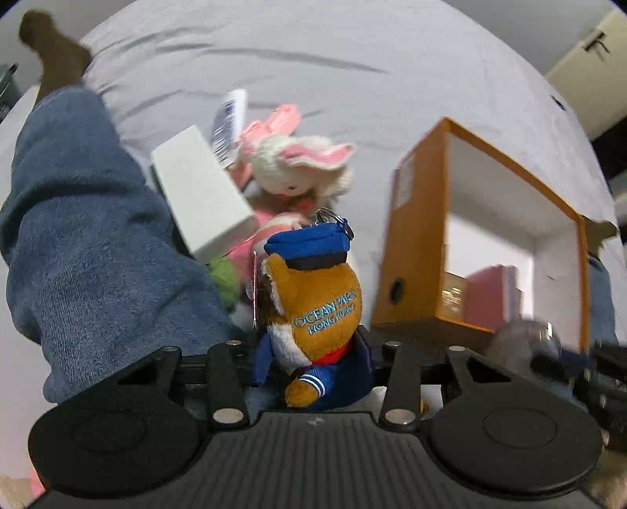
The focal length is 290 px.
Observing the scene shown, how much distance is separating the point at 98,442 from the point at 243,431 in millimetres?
35

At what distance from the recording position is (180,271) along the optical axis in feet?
0.628

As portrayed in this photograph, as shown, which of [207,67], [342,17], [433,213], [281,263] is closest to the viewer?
[281,263]

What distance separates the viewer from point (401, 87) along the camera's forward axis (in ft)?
1.393

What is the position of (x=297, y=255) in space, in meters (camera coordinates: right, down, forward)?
(-0.009, -0.001, 0.125)

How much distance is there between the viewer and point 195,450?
47 mm

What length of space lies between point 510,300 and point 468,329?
0.242ft

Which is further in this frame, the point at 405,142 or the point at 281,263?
the point at 405,142

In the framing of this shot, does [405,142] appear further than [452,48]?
No

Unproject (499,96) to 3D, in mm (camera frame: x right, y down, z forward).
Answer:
(465, -414, 555)

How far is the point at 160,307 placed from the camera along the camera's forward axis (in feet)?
0.559

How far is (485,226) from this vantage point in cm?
38.0

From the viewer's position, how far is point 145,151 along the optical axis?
275 millimetres

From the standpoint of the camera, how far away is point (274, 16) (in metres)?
0.403

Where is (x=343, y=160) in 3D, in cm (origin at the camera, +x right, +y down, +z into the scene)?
(2.3, -8.6, 24.8)

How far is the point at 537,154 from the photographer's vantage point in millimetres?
530

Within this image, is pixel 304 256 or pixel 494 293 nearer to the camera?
pixel 304 256

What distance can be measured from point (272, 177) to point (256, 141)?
4.6 centimetres

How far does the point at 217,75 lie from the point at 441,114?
36.7 centimetres

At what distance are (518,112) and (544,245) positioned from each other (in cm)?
44.3

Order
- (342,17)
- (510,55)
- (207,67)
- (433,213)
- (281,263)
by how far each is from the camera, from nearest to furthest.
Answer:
1. (281,263)
2. (433,213)
3. (207,67)
4. (342,17)
5. (510,55)

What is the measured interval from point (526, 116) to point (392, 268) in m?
0.693

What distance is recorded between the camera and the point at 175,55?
12.54 inches
